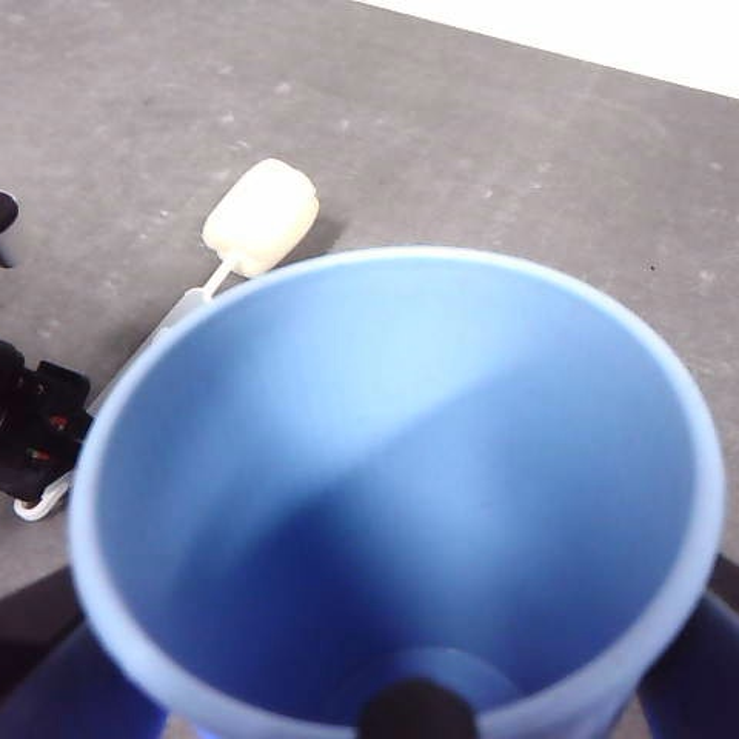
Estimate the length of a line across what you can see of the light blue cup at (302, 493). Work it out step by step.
Physical size ≈ 7.0 cm
Opposite edges: (74, 493), (722, 493)
Apparent size = 722 − 74 = 648 px
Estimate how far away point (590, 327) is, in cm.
9.7
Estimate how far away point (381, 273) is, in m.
0.107
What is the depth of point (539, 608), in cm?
12.7
